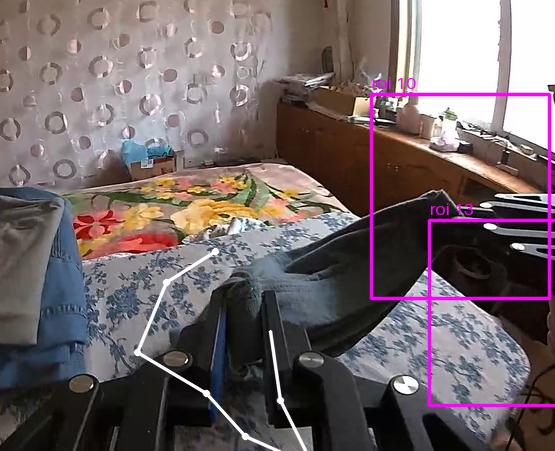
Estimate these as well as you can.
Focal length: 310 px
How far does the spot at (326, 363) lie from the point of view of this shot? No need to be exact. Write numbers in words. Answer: seventy-five millimetres
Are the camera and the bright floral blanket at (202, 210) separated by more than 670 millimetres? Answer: yes
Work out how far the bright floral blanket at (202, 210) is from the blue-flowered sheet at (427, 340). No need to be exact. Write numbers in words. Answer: nine hundred eighteen millimetres
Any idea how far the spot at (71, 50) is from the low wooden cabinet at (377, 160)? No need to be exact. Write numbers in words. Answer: one thousand eight hundred seventy-one millimetres
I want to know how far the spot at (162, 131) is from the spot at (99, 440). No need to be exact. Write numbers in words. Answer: two thousand fifty-two millimetres
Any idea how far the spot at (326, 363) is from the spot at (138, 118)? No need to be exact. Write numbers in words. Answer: two thousand eleven millimetres
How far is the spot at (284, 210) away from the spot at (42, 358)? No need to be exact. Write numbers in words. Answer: one thousand fifteen millimetres
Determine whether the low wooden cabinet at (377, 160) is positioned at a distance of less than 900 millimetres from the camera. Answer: no
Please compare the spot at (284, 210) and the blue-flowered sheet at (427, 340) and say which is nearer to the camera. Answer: the blue-flowered sheet at (427, 340)
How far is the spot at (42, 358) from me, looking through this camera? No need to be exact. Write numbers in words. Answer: one hundred ninety-eight millimetres
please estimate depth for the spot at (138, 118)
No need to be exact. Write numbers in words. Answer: one thousand seven hundred thirty-five millimetres
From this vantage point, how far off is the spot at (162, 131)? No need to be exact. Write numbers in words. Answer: one thousand eight hundred fifty-nine millimetres
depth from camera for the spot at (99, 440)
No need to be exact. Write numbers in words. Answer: forty-nine millimetres
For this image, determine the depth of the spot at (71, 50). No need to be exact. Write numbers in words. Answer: one thousand two hundred ninety-five millimetres
